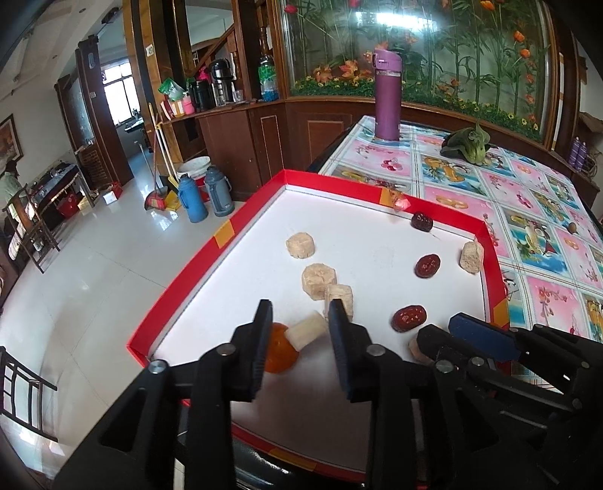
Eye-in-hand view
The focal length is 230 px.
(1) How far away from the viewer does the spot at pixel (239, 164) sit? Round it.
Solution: 1.5 meters.
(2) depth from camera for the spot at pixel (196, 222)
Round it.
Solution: 1.6 meters.
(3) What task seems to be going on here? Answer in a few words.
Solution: Picking up a pale chunk
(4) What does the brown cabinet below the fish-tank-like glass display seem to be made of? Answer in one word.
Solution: Wood
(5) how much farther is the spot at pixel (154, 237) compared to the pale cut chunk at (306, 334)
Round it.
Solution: 1.4 meters.
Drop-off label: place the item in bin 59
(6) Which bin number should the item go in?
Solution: Bin 59
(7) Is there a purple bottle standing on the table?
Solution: Yes, there is.
